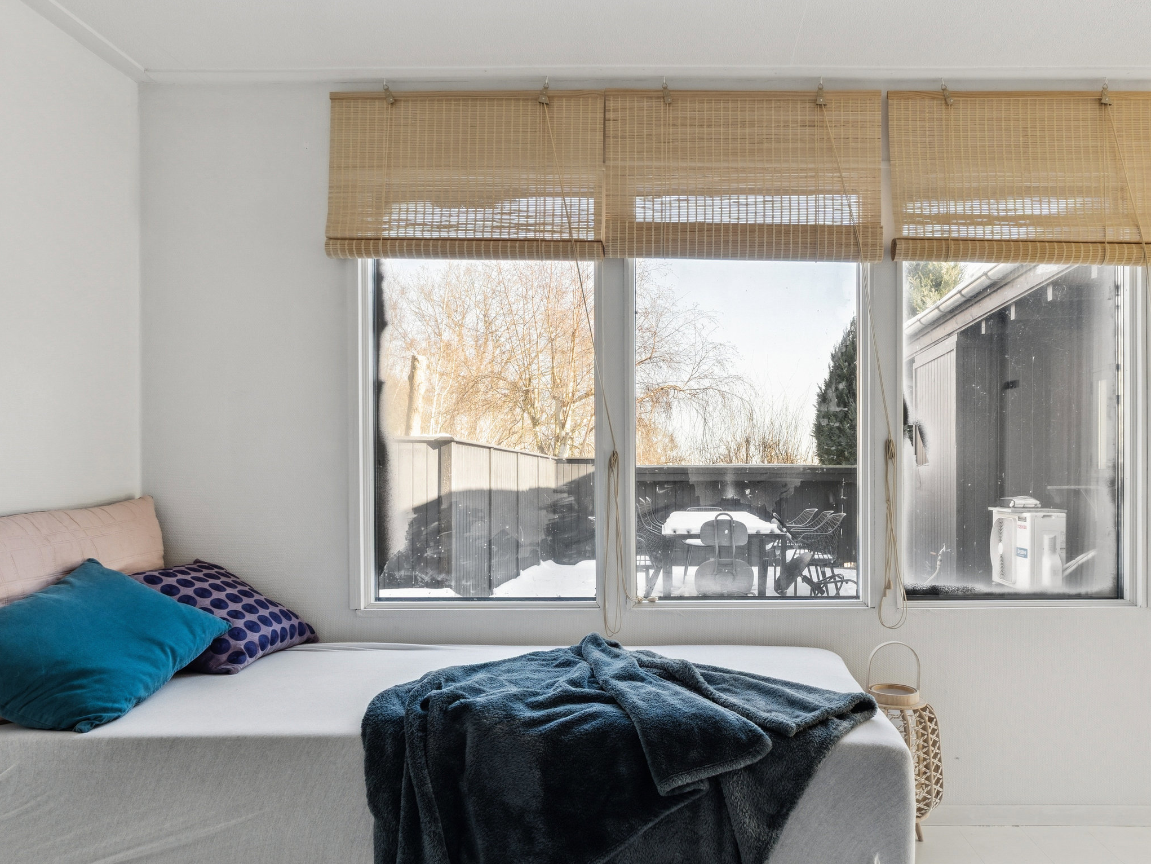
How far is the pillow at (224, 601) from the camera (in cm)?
242.0
